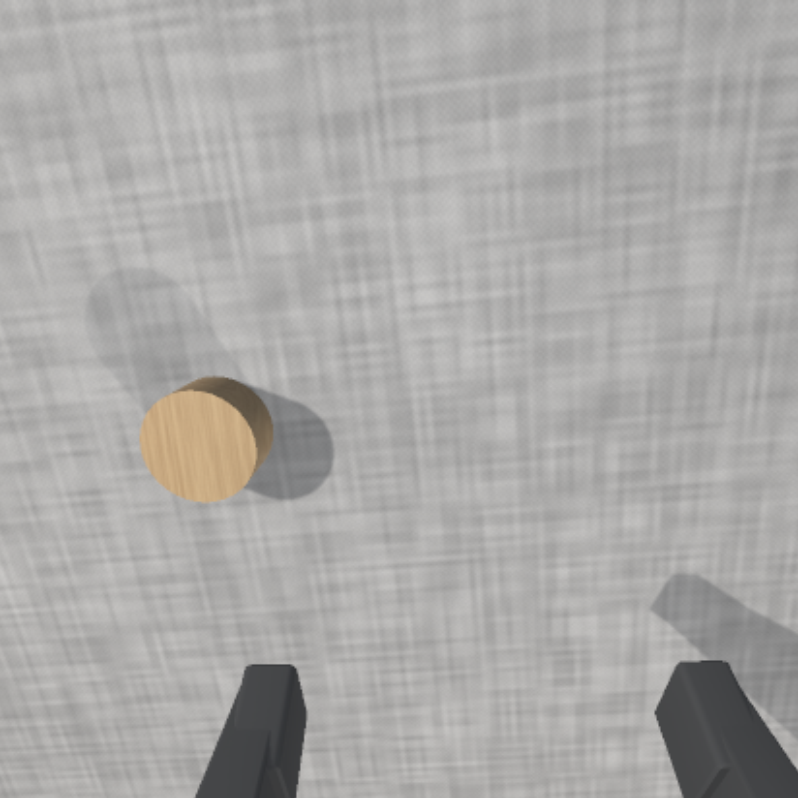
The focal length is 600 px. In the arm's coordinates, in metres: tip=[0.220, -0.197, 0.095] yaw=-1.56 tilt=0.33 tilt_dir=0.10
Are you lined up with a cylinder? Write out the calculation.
Cylinder: pixel (206, 438)
Going straight down, the gripper lands at: (457, 475)
Error right in the picture ≈ -0.085 m
Error up in the picture ≈ 0.023 m
Picture right, in the arm's axes = (cos(yaw), sin(yaw)) = (cos(-1.56), sin(-1.56)) = (0.011, -1.000)
Picture up, in the arm's axes = (-sin(yaw), cos(yaw)) = (1.000, 0.011)
Move = error right × picture right + error up × picture up = -0.085 × (0.011, -1.000) + 0.023 × (1.000, 0.011) = (0.022, 0.085) m
Goal = tip + move = (0.220, -0.197) + (0.022, 0.085) = (0.242, -0.112) m
Distance to move = √(0.022² + 0.085²) = 0.088 m
Lined up (within 0.02 m)? 0.088 ≥ 0.02, so no
